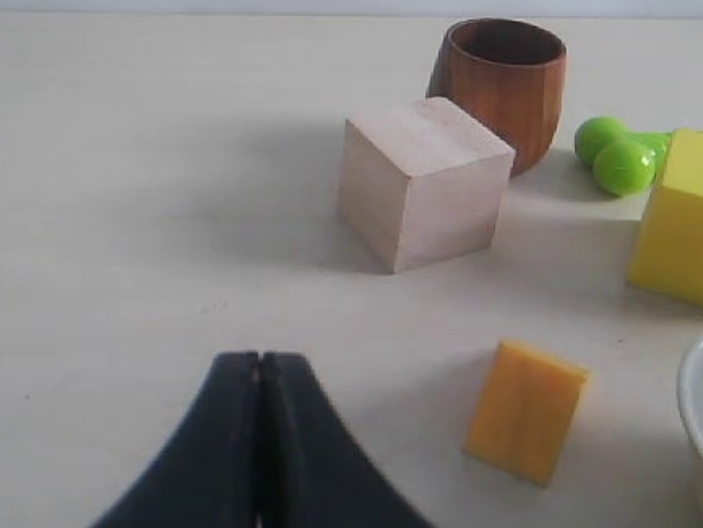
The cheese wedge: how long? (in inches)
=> 1.9 in
